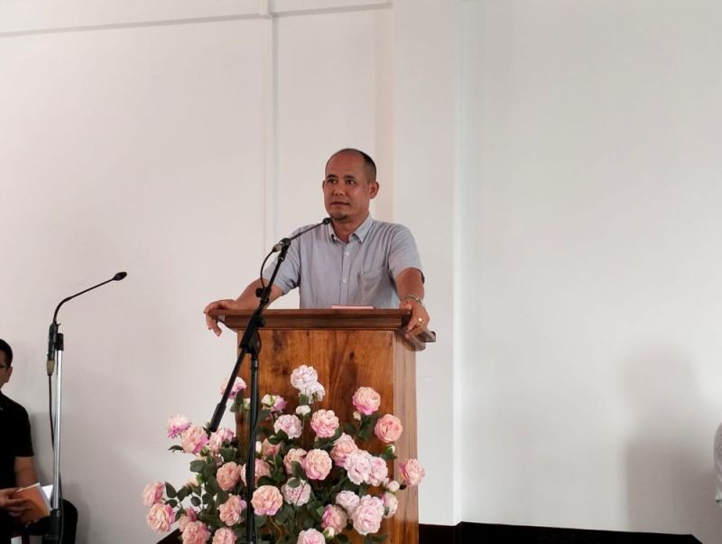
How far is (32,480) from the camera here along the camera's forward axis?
14.0 feet

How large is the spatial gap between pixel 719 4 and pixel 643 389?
6.73 feet

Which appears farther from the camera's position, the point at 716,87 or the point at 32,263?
the point at 32,263

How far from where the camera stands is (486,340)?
411 cm

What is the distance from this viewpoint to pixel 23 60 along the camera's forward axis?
4.79 metres

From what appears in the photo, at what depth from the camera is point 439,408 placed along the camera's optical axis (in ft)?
13.1

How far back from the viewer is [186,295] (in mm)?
4465

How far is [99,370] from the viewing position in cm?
456

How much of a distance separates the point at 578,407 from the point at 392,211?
144 centimetres

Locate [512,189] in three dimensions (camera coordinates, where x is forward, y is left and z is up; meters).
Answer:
(4.13, -0.82, 0.45)

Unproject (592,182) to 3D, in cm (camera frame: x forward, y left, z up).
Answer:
(405, -124, 48)

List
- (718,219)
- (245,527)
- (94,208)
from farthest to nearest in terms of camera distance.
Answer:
(94,208) → (718,219) → (245,527)

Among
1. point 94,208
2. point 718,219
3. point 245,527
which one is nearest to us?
point 245,527

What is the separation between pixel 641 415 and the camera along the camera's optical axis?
392 centimetres

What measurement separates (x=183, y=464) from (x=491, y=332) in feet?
6.32

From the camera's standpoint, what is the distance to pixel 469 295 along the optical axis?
4.14 m

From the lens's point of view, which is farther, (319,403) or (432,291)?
(432,291)

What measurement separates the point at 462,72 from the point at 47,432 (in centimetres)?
327

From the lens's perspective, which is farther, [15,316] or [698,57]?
[15,316]

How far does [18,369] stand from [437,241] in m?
2.71

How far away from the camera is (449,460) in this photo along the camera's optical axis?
156 inches

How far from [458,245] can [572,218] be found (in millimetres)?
621

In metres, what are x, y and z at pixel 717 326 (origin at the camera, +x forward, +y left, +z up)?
(3.88, -1.83, -0.28)
